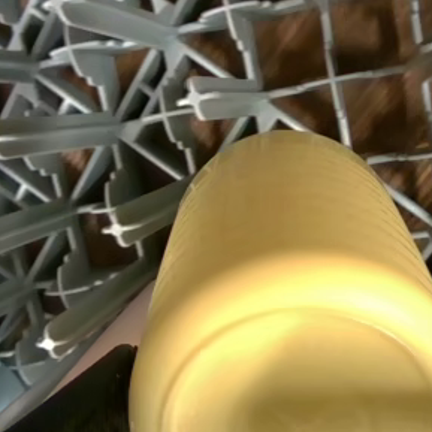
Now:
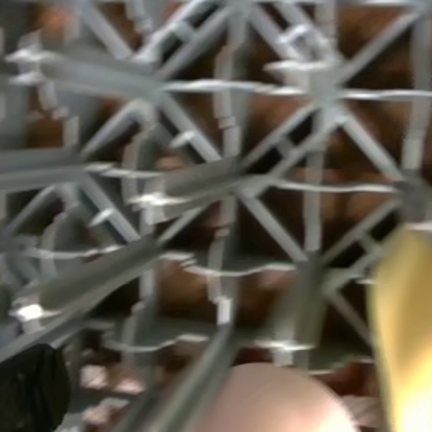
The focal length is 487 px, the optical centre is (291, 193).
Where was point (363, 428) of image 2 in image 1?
hidden
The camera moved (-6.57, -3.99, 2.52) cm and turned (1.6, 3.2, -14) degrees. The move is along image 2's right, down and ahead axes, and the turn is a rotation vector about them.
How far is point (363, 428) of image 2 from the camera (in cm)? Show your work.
In image 1: hidden, so can't triangulate
Estimated depth ≈ 22.3 cm
